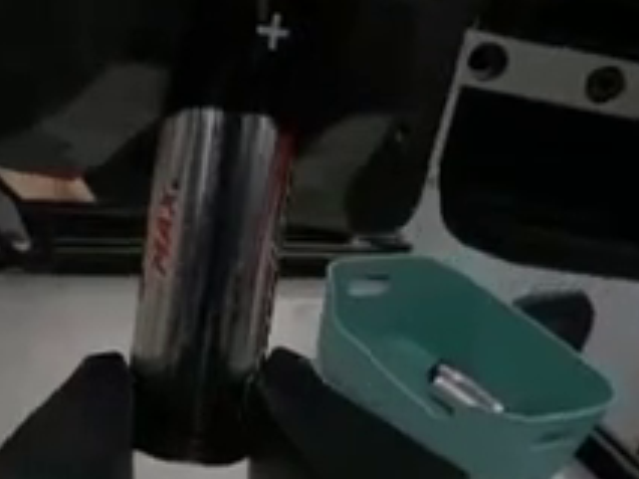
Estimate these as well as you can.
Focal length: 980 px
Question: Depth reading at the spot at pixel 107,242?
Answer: 63.0 cm

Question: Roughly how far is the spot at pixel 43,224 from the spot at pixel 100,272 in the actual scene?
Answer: 5.1 cm

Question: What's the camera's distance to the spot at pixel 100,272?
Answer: 61.5 cm

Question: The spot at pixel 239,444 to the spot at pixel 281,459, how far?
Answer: 2.1 cm

